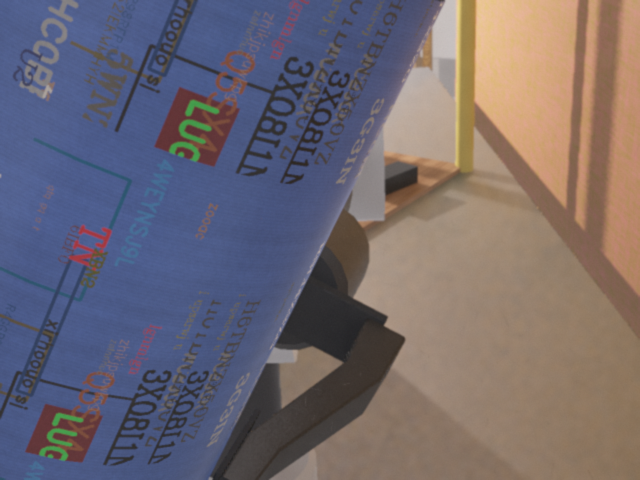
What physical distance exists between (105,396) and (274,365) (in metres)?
0.402

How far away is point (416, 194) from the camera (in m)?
1.060

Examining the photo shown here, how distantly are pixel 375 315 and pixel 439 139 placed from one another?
927 mm

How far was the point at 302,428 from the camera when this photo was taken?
256mm

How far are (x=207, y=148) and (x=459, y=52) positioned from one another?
96.2 cm

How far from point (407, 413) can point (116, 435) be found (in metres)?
0.542

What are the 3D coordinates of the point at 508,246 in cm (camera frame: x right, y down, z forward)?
(17.2, 0.6, 94.6)

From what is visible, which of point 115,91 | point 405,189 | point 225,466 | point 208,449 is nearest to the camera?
point 115,91

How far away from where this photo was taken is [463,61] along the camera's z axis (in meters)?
1.083

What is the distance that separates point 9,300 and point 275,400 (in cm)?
42.5

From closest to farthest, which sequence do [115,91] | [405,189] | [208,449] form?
[115,91]
[208,449]
[405,189]

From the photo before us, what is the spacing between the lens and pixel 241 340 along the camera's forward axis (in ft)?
0.584

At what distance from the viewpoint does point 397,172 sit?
1070mm

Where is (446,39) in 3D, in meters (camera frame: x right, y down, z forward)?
(0.349, -0.554, 2.858)

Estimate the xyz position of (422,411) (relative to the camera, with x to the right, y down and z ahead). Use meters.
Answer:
(0.069, 0.116, 0.700)

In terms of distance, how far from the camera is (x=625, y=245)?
36.17 inches

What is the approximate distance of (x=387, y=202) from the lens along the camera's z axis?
41.05 inches

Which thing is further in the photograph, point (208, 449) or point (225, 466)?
point (225, 466)

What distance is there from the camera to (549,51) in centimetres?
110.3

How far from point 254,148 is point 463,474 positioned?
513 mm

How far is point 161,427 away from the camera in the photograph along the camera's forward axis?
17.6cm

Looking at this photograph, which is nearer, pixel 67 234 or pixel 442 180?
pixel 67 234
